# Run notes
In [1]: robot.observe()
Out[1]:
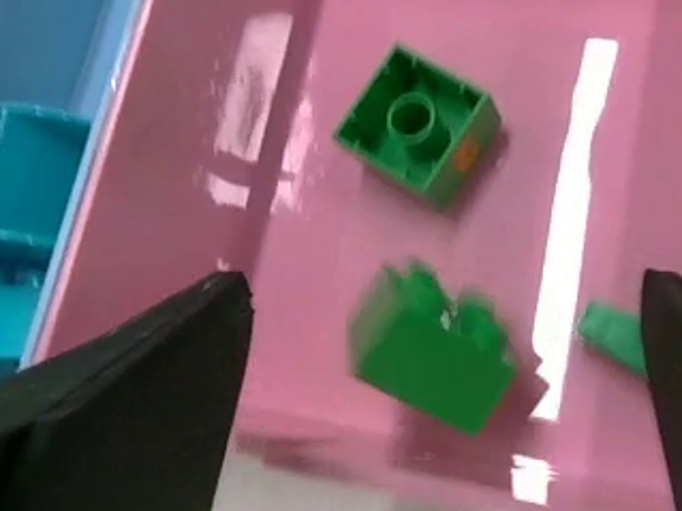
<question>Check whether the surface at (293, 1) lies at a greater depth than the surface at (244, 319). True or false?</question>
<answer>true</answer>
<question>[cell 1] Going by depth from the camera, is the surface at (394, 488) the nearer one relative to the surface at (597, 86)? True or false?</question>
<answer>true</answer>
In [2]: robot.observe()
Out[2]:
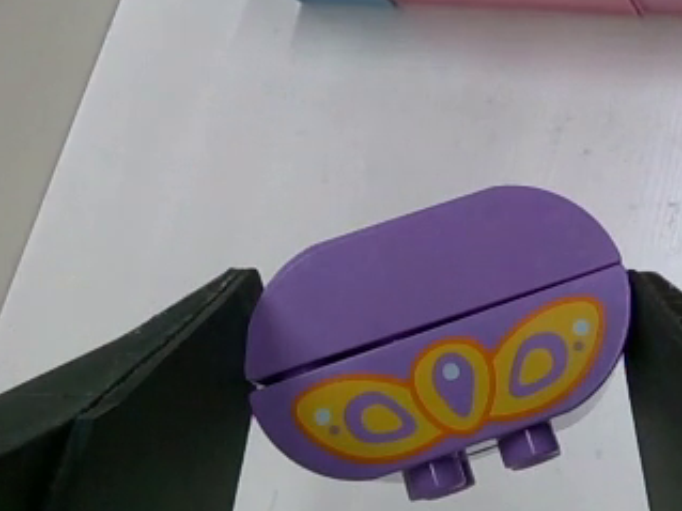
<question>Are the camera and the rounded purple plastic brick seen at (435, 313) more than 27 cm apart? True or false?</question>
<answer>false</answer>
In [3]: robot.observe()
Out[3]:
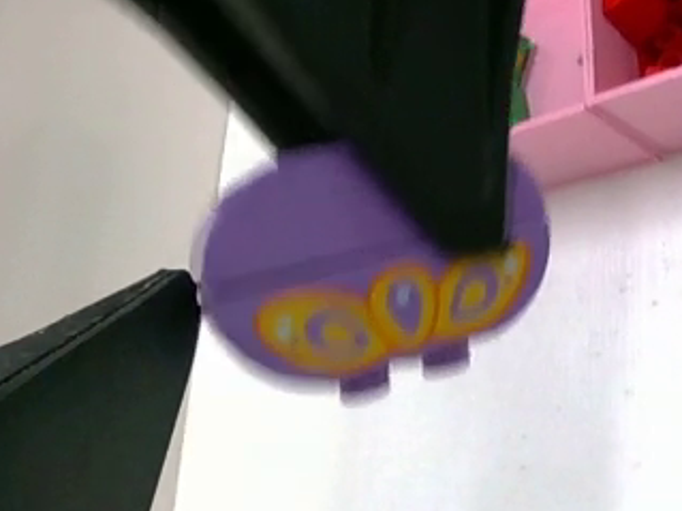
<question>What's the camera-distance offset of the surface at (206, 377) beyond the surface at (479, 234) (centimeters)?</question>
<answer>50.7</answer>
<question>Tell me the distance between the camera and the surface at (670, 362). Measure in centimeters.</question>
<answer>37.9</answer>
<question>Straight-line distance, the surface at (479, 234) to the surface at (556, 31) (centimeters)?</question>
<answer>37.0</answer>
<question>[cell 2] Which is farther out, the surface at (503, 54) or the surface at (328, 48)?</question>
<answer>surface at (328, 48)</answer>
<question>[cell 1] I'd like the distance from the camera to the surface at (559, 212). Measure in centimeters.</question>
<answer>22.2</answer>
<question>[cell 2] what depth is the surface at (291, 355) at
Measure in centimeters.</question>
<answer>13.2</answer>
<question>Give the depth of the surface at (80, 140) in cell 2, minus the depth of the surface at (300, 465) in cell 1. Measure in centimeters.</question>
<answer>46.5</answer>
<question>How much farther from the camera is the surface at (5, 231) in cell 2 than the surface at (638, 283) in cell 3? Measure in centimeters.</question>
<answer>19.4</answer>
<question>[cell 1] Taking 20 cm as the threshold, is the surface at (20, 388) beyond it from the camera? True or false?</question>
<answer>false</answer>
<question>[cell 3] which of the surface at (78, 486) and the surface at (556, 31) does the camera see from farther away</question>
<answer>surface at (556, 31)</answer>
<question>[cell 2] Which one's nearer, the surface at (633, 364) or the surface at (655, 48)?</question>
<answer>surface at (633, 364)</answer>
